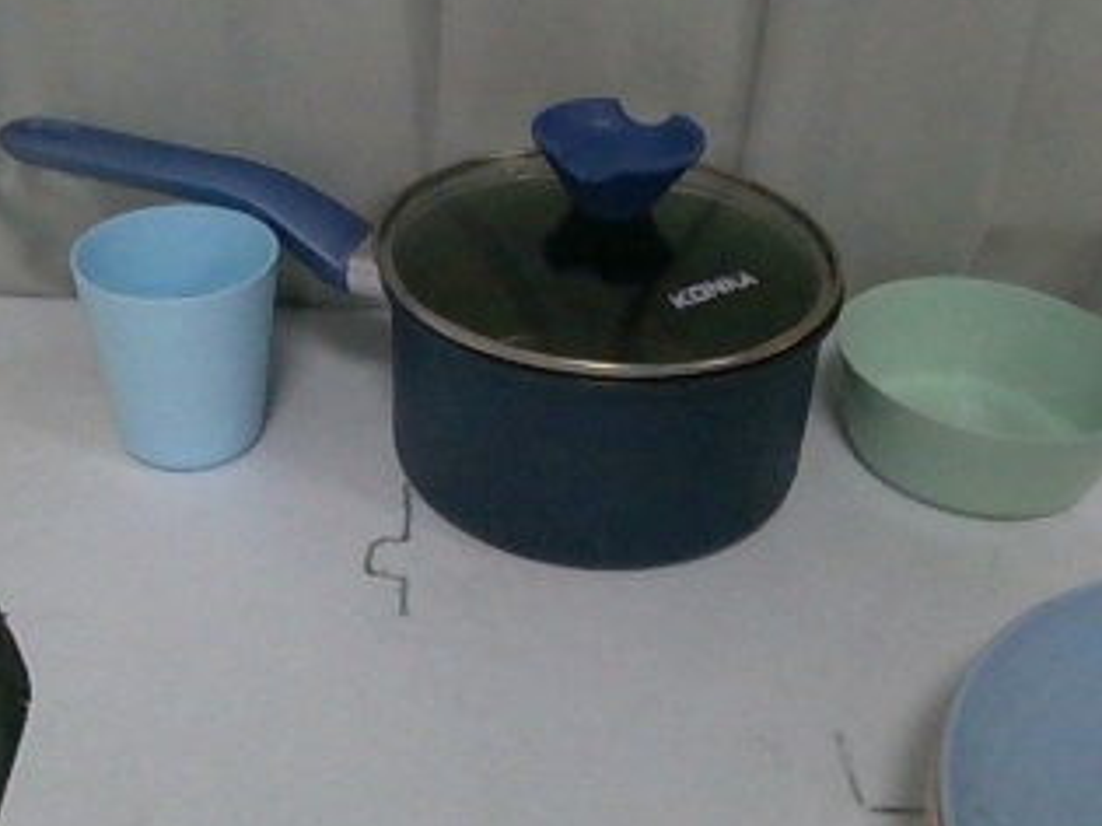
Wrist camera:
If the fingers spread to 10 centimetres, is the light blue cup narrow enough for them? (yes/no)
Answer: yes
Someone wants to drag the light blue cup to the light blue plate at x=1019, y=754. Do they drag it right or left in the picture?
Answer: right
is the light blue cup down or up from the light blue plate at x=1019, y=754 in the frame
Answer: up
